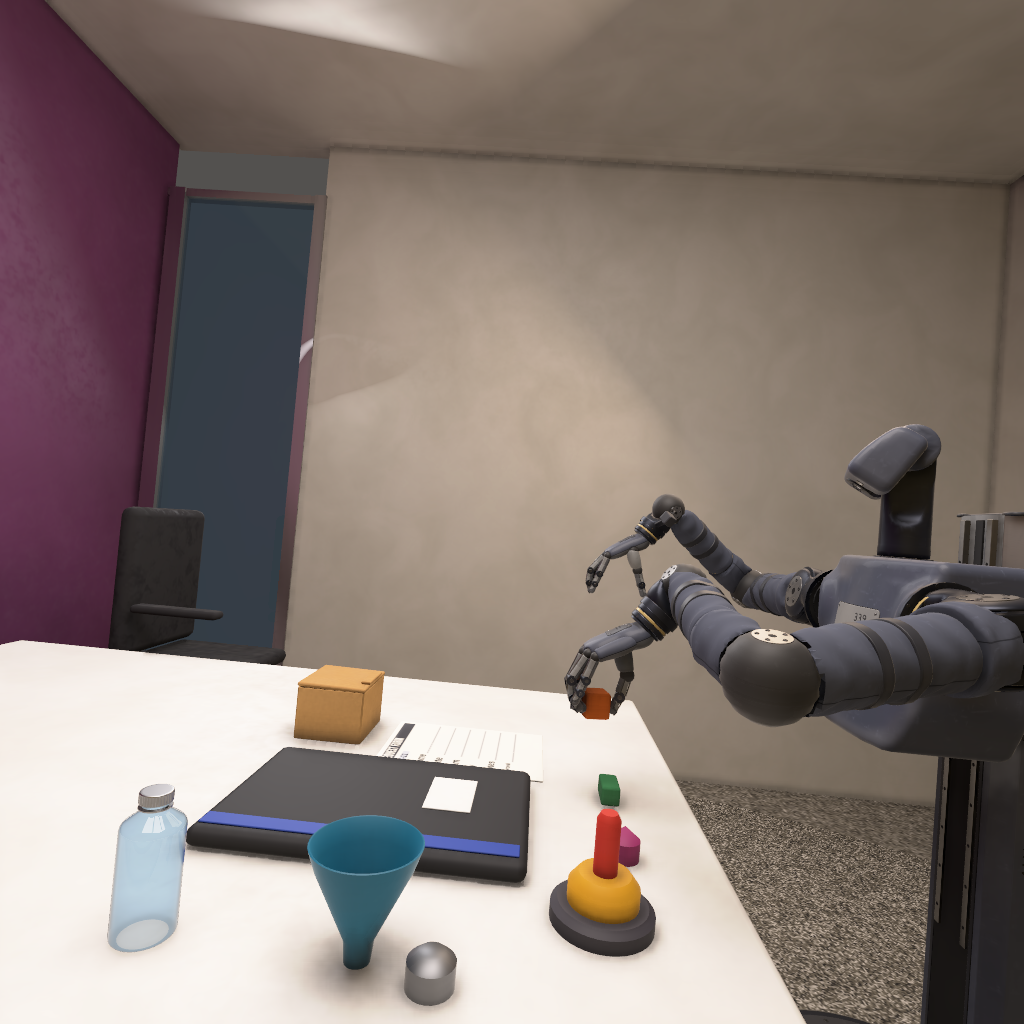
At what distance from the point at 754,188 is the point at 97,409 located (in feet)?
10.809

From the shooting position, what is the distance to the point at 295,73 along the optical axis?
263.1 cm

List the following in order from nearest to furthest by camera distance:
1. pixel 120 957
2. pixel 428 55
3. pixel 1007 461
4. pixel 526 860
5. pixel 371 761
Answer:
1. pixel 120 957
2. pixel 526 860
3. pixel 371 761
4. pixel 428 55
5. pixel 1007 461

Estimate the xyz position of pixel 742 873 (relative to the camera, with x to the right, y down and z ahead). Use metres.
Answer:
(0.811, 1.271, 2.160)

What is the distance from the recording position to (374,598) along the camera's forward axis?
10.017 ft

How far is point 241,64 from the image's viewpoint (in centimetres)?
260.5

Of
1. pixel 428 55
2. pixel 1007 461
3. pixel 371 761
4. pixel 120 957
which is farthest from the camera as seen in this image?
pixel 1007 461

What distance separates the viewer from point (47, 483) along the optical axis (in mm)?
2560

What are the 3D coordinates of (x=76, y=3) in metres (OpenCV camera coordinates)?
(-1.670, -1.949, 2.355)

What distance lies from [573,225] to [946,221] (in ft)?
5.911

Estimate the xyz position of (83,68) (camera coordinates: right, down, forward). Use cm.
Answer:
(-178.9, -185.1, 256.4)

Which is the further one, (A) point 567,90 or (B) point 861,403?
(B) point 861,403

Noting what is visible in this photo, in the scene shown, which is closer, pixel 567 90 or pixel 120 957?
pixel 120 957

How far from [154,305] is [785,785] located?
3930 millimetres

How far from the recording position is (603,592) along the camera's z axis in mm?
3001

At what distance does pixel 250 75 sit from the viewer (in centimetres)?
266.7

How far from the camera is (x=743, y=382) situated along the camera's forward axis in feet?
9.843

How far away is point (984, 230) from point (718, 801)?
2.991 m

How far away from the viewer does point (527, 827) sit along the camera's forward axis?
31.13 inches

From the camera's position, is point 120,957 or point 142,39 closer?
point 120,957

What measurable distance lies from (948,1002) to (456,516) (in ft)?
7.948

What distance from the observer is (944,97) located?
8.045 feet

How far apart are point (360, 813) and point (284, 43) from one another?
291.5 cm
